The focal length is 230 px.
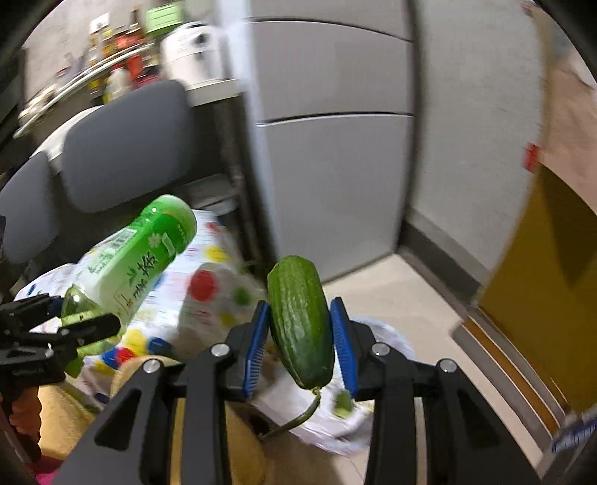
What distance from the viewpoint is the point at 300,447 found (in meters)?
0.434

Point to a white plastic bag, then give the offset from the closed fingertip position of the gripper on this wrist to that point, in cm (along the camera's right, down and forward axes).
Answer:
(395, 337), offset (18.9, 13.1, 26.8)

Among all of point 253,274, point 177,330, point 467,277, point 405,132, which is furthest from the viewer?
point 253,274

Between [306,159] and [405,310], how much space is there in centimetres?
60.7

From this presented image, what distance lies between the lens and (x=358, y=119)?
1.755ft

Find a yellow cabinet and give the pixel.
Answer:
[540,269]

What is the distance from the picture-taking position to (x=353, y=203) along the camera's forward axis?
0.704 metres

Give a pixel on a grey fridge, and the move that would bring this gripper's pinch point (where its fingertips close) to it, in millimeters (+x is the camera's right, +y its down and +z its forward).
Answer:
(331, 149), offset (89, -308, 432)

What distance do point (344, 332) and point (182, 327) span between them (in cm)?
23.4

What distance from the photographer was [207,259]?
32.3 cm

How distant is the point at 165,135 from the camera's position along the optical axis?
1.359 feet

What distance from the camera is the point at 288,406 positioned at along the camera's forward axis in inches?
12.59

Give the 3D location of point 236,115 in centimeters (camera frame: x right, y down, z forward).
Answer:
(-17.5, -38.6, 55.4)

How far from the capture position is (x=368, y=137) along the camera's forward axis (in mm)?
582

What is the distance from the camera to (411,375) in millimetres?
60

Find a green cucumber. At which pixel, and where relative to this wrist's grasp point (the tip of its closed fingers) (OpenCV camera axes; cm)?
(300, 320), offset (0.0, -0.4, -2.4)

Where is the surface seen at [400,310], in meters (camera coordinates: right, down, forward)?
(0.367, 0.210, 0.747)

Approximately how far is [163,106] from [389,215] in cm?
80.5

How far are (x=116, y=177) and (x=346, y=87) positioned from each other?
61.4 centimetres

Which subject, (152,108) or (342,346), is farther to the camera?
(152,108)

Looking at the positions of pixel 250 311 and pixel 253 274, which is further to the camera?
pixel 253 274
